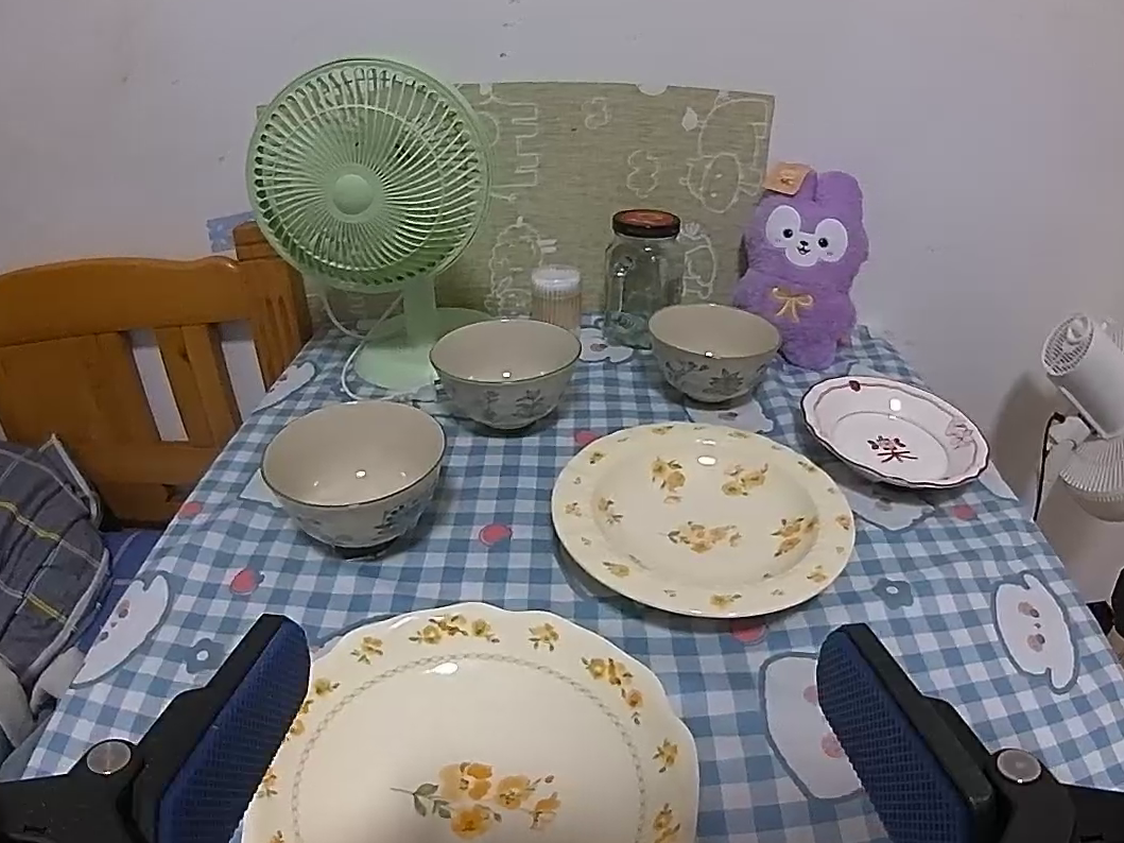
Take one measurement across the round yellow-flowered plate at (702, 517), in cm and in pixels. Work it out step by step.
Physical span ≈ 20.4 cm
Opposite edges: (552, 498), (855, 544)
Apparent span = sqrt((855 - 552)^2 + (544 - 498)^2) = 306 px
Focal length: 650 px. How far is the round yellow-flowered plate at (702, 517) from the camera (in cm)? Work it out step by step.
Distance from the camera = focal length * physical span / apparent span = 650 * 20.4 / 306 = 43.3 cm
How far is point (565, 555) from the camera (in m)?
0.435
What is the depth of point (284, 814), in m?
0.250
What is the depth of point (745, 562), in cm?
41.6
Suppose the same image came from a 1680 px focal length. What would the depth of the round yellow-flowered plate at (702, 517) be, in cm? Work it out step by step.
Distance from the camera = focal length * physical span / apparent span = 1680 * 20.4 / 306 = 112.0 cm
